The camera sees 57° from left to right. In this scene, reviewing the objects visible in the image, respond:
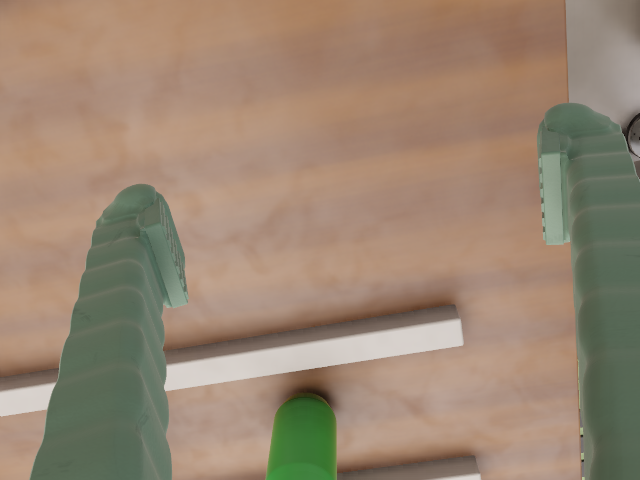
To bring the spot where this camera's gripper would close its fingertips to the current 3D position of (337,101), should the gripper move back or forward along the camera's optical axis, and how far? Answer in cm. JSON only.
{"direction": "forward", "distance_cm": 11.4}

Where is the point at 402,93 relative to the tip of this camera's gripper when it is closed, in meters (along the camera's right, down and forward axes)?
(0.036, -0.067, 0.111)

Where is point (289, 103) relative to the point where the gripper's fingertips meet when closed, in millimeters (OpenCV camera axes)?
(-30, -62, 115)

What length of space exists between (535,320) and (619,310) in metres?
0.316

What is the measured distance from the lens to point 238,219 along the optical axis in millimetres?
379

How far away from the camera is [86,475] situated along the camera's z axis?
0.095 metres

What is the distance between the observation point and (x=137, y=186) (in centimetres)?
22.2

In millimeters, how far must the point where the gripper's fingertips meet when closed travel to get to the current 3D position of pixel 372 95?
132

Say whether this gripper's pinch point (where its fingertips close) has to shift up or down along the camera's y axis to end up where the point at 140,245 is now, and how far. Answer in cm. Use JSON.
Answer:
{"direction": "down", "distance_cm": 2.0}

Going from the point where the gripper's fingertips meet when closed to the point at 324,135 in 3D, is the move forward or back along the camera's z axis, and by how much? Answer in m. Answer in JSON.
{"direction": "forward", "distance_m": 0.123}

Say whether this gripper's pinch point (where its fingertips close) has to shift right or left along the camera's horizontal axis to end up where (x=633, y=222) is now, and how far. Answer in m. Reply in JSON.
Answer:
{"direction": "right", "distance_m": 0.059}

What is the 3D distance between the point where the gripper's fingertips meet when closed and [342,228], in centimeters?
14.8

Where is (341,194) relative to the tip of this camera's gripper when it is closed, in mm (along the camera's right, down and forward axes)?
(1, -10, 138)

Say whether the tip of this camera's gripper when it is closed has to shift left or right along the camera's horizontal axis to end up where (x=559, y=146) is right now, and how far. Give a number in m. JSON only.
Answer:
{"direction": "right", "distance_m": 0.063}

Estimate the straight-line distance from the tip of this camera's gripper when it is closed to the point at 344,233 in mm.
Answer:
149

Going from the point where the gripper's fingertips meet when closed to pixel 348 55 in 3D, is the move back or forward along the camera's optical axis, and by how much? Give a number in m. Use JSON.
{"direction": "forward", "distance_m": 0.103}

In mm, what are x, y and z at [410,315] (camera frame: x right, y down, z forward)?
(61, 51, 399)

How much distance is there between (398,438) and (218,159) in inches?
9.91

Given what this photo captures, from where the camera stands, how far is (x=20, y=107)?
1.159 ft

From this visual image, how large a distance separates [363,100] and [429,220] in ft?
0.288
